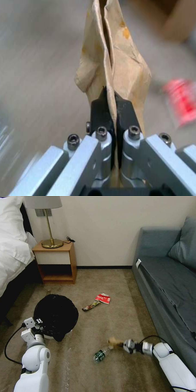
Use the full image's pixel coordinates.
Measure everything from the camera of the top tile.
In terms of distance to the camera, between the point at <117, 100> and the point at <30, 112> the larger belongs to the point at <30, 112>.
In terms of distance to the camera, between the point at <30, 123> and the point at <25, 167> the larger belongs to the point at <30, 123>.
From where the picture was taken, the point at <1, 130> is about 0.309 m away.
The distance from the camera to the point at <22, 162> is 0.286 m.
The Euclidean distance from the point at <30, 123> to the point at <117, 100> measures 0.293 m.
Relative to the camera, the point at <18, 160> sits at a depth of 0.286 m.
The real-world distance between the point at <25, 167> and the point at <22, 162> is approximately 0.011 m.
